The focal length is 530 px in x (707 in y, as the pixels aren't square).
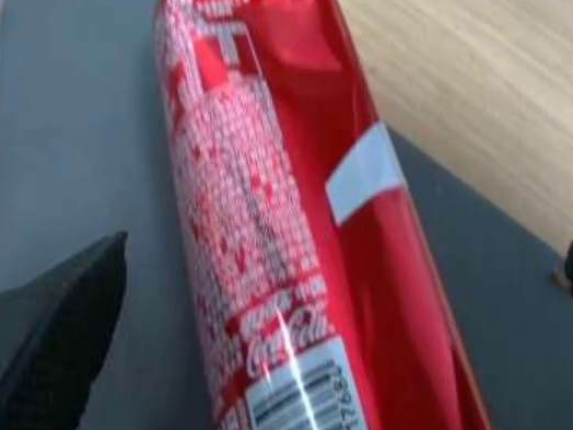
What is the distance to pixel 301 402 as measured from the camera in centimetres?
9.4

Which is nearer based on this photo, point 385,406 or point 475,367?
point 385,406

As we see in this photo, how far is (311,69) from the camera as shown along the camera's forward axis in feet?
0.435

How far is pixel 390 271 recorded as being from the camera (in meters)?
0.107

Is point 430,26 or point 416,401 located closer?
point 416,401

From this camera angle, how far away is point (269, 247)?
108mm

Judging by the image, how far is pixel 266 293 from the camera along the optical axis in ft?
0.342

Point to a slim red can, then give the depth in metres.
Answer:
[300, 271], 0.105 metres

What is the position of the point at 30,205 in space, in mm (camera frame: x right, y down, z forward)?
(-74, -2, 154)

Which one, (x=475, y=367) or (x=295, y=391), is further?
(x=475, y=367)

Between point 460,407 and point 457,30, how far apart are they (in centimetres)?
19.1

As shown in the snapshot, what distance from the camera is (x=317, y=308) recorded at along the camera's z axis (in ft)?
0.332

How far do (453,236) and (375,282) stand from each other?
0.315 ft

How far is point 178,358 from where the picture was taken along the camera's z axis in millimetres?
144

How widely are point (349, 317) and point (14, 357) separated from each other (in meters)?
0.057

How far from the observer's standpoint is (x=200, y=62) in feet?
0.437

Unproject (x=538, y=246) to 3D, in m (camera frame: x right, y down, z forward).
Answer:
(0.096, 0.009, 0.200)

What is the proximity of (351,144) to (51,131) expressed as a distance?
0.100 m
